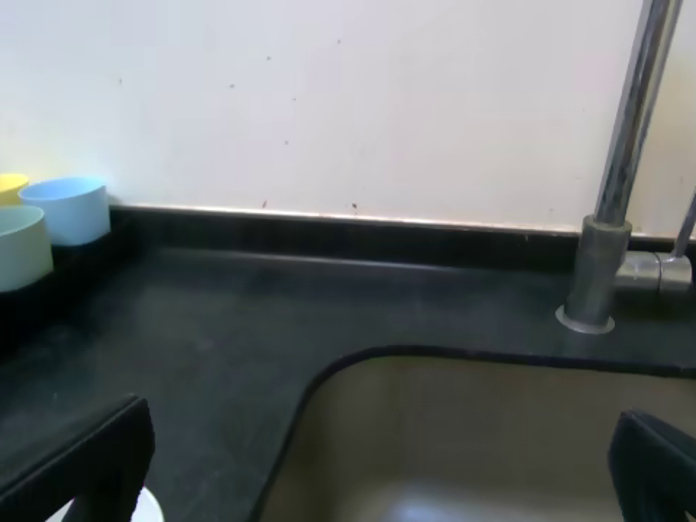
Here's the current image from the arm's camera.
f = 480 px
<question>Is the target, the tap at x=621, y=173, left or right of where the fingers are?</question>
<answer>right</answer>
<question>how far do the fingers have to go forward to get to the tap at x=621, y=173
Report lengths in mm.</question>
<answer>280</answer>
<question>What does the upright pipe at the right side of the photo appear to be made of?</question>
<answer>Shiny metal</answer>
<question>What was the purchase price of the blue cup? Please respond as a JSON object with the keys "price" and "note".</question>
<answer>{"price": null, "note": "The price of the cup cannot be determined from the photo."}</answer>
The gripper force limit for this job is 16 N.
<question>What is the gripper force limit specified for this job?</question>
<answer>The specified gripper force limit is 16 N.</answer>
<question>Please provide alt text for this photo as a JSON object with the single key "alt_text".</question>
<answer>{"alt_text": "A dark countertop with a sink and a faucet on the right, pastel cups on the left, and a pale wall behind."}</answer>
